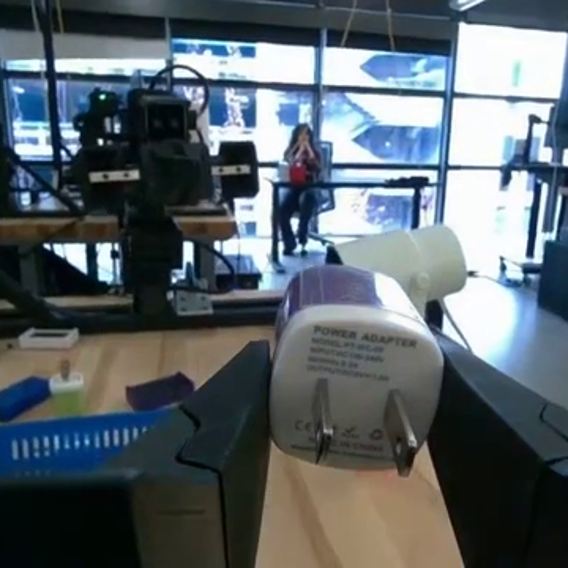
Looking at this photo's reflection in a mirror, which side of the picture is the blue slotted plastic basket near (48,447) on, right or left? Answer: right
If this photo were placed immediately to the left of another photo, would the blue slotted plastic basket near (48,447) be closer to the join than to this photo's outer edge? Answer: no
